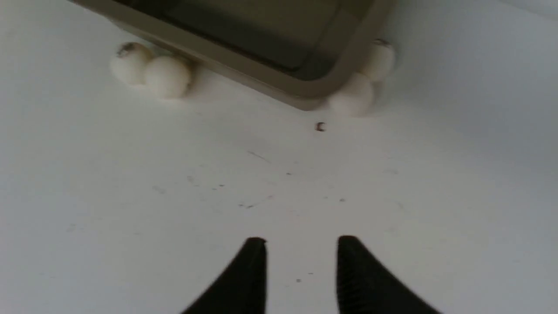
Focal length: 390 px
Q: Now find how far pixel (x=243, y=146) is from the bin at (x=262, y=79).
A: 9.7 centimetres
Q: Checking: how far is the bin at (x=262, y=79) from my camera right now?
A: 28.6 centimetres
Q: Looking at this photo, what's the depth of pixel (x=375, y=298)?
A: 8.1 centimetres
